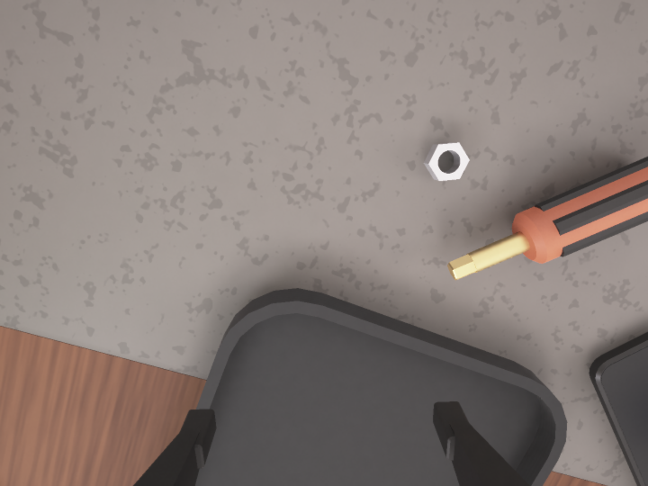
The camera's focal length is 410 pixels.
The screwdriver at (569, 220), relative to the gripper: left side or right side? right
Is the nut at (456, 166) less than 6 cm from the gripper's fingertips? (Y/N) N
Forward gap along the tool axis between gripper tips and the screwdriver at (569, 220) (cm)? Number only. 7.0
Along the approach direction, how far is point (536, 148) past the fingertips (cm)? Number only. 9.8
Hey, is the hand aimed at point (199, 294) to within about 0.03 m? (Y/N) N
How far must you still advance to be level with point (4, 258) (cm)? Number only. 8.7
